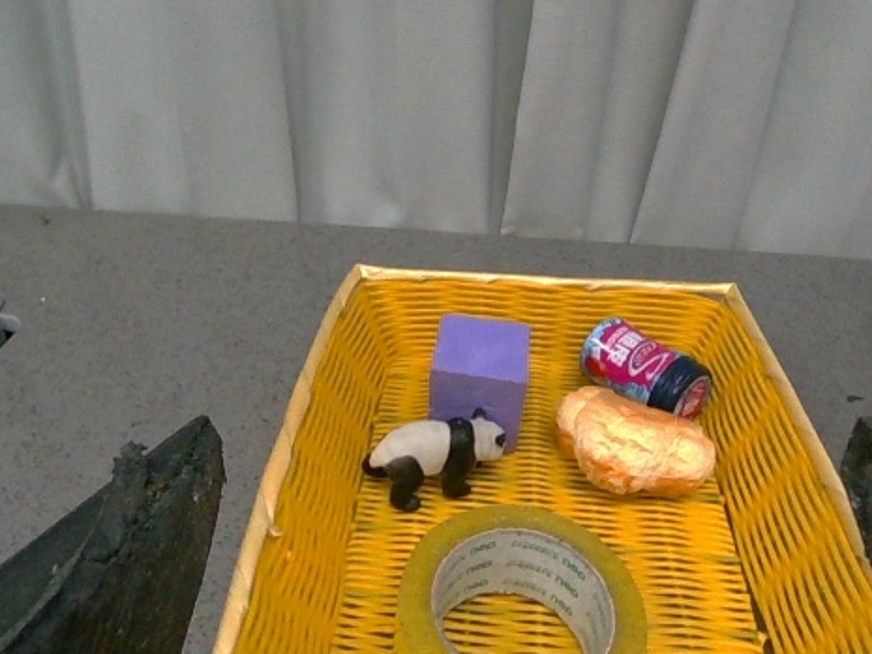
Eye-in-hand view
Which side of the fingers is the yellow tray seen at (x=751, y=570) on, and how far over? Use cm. Just about 15 centimetres to the right.
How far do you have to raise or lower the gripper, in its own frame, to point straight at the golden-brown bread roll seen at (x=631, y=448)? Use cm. Shift 22 centimetres down.
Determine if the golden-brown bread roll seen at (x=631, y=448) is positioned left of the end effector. nope
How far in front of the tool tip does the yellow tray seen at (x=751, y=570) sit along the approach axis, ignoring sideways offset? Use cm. Something like 20 centimetres.
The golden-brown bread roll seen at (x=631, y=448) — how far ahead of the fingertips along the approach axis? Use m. 0.25 metres or so.
